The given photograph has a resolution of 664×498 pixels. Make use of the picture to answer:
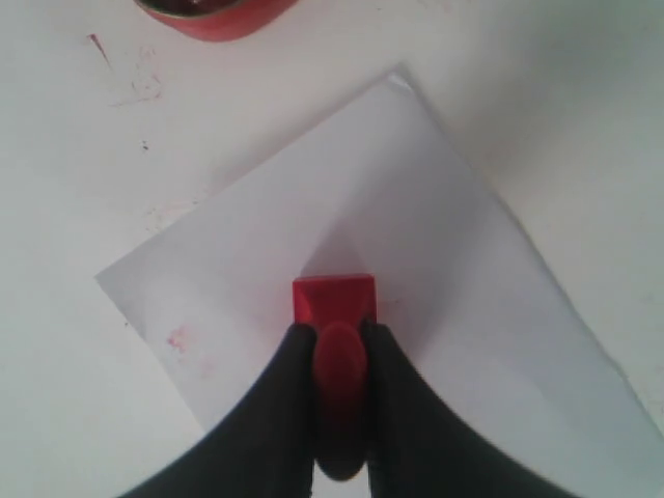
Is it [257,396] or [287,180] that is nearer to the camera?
[257,396]

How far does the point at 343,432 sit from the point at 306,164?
0.275 feet

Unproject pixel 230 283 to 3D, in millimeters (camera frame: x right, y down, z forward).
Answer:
(-31, 18, 159)

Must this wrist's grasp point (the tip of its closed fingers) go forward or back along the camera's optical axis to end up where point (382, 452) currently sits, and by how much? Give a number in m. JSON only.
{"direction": "back", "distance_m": 0.036}

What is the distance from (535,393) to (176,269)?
0.375 feet

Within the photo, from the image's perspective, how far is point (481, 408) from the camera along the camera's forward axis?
5.99 inches

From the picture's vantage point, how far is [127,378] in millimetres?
163

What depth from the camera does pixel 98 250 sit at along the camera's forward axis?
0.537 feet

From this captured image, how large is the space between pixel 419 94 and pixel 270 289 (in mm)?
75

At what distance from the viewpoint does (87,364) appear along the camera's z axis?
16.4 cm

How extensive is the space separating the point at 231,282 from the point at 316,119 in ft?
0.187

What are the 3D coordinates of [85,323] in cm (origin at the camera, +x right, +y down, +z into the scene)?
(-7.8, 3.1, 16.4)

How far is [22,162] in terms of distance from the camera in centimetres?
16.6

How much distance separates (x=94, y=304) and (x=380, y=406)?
115 mm

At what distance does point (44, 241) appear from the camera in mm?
166

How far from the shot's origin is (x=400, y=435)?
73 mm

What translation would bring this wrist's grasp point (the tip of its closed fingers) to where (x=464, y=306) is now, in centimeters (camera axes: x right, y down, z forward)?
(3.8, -0.8, 3.3)

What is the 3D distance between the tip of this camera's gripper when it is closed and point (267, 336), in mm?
44

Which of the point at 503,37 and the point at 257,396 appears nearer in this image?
the point at 257,396

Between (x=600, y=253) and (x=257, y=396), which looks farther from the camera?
(x=600, y=253)

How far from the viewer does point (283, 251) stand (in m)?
0.158

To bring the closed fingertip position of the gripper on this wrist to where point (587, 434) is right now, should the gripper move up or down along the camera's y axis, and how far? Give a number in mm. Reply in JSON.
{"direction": "down", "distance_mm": 28}

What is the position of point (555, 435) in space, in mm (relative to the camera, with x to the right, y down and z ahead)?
(65, 61, 150)

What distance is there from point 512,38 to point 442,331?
0.089 m

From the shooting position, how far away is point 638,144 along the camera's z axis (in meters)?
0.148
